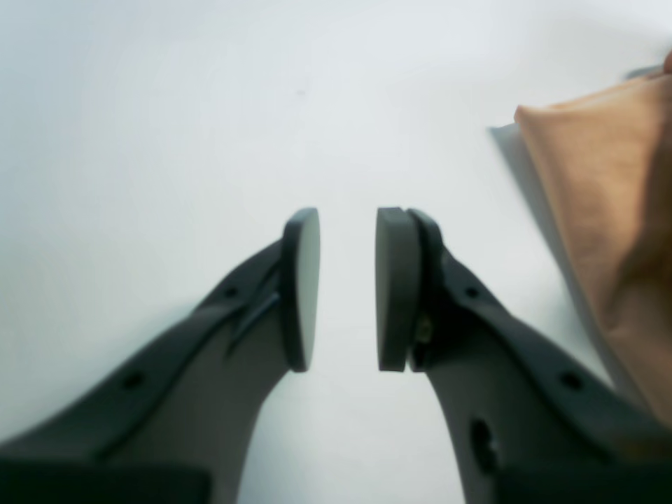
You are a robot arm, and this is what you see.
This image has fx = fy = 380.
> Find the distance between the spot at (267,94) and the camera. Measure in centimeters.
21.2 cm
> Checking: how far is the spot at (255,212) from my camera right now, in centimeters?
18.7 cm
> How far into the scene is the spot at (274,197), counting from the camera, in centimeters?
18.9 cm
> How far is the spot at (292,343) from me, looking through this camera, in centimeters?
9.5 cm
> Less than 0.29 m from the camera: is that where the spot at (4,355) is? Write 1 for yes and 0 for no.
1
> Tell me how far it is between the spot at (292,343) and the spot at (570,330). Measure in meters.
0.131 m
